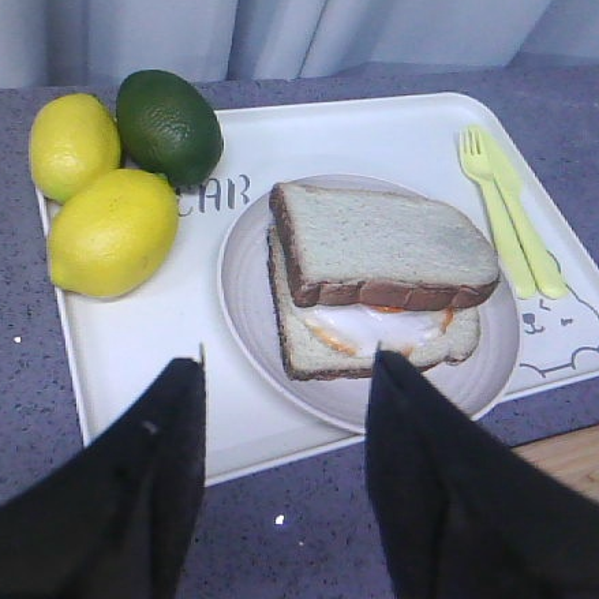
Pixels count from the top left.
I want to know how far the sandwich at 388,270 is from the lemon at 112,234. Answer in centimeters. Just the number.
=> 16.0
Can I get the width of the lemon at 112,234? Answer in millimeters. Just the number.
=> 66
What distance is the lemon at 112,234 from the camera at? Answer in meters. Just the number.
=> 0.367
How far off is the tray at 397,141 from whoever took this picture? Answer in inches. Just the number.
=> 21.4
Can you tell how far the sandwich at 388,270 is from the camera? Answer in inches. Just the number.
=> 15.6
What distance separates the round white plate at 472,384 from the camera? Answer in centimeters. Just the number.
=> 41.8
